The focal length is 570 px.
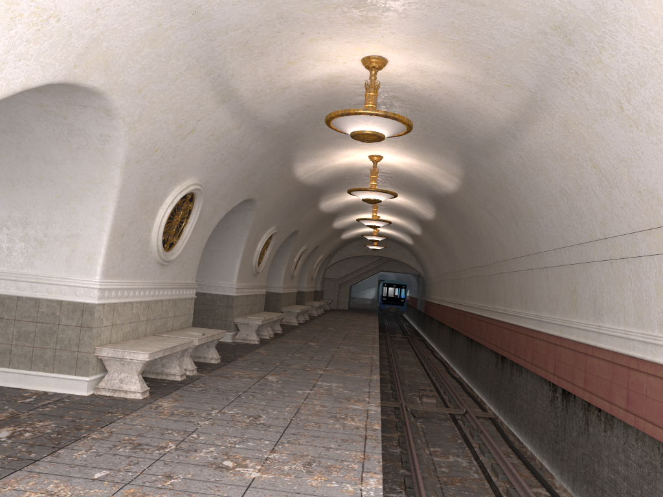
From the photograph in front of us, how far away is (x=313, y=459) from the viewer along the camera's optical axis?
4.61m

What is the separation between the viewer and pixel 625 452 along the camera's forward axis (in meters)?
5.99

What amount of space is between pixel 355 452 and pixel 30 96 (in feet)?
13.9

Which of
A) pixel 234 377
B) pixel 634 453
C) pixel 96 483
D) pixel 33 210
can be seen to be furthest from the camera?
pixel 234 377

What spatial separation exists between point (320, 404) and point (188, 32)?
13.9ft

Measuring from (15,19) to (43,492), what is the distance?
294cm

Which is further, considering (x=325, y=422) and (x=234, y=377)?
(x=234, y=377)

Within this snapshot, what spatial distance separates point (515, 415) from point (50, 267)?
822cm

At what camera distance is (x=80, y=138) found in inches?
223

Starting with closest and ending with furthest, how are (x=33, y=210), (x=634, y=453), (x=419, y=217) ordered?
(x=634, y=453), (x=33, y=210), (x=419, y=217)

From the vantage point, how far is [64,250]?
6.22 m

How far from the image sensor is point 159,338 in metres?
7.48

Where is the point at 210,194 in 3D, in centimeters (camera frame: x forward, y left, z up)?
(862, 182, 81)

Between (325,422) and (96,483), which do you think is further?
(325,422)

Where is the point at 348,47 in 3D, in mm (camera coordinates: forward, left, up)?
(6243, -180, 2186)

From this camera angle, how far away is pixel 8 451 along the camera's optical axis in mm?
4147

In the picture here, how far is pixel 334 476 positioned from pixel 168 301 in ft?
15.6

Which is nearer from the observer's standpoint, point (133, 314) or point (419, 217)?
point (133, 314)

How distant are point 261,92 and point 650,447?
5.61 m

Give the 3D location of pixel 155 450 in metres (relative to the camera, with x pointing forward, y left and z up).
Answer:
(4.48, 1.38, -1.58)

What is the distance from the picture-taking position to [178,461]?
4.28m

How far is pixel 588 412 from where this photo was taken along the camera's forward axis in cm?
706

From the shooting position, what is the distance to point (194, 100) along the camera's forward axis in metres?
6.15
